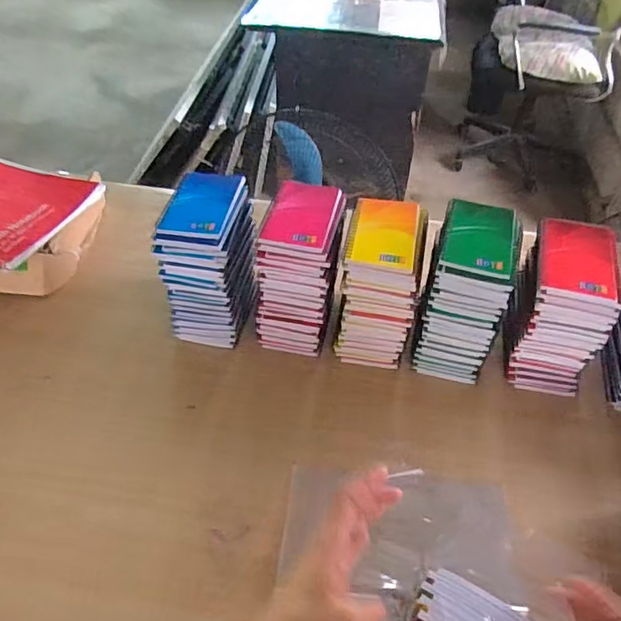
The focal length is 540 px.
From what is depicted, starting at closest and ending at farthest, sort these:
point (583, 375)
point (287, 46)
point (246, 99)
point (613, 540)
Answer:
point (613, 540)
point (583, 375)
point (287, 46)
point (246, 99)

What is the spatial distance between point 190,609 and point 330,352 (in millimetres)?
371

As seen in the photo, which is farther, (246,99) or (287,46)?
(246,99)

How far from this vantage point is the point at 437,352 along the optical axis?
743 mm

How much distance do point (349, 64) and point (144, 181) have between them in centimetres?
118.1

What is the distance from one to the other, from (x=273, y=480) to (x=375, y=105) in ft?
6.173

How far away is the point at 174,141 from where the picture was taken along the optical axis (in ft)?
8.654

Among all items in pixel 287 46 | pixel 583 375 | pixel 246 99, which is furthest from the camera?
pixel 246 99

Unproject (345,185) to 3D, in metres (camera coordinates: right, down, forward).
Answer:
(0.154, -0.547, 2.347)

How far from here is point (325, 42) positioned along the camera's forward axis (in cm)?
211.9

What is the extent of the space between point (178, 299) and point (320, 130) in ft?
5.659

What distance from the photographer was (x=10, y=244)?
0.807m

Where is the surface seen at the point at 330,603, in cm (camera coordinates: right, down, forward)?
(1.3, 19.5, 35.8)

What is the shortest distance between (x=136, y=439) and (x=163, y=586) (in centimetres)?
18.0

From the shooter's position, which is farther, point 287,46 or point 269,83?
point 269,83

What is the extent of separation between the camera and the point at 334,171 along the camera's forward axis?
2.320 meters

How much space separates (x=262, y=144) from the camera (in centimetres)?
265.8

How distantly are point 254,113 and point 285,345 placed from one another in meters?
2.035

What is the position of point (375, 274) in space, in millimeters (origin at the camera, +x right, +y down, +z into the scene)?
(80, -44, 654)

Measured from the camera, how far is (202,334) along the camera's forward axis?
2.558ft

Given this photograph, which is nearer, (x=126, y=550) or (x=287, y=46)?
(x=126, y=550)

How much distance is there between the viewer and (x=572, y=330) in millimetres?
647

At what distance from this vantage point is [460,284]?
64.3cm
